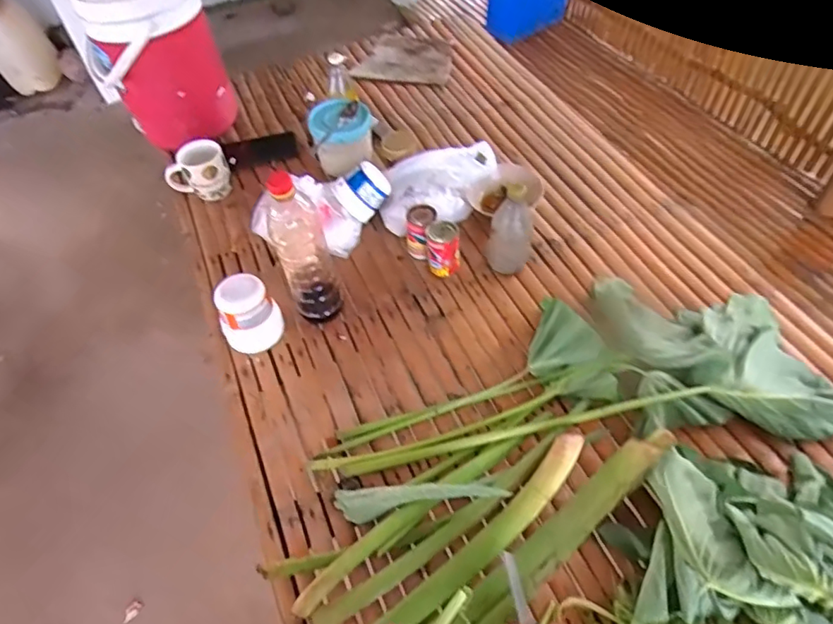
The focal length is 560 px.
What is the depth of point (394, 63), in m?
1.40
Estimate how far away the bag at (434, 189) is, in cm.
104.0
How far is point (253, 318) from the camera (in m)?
0.85
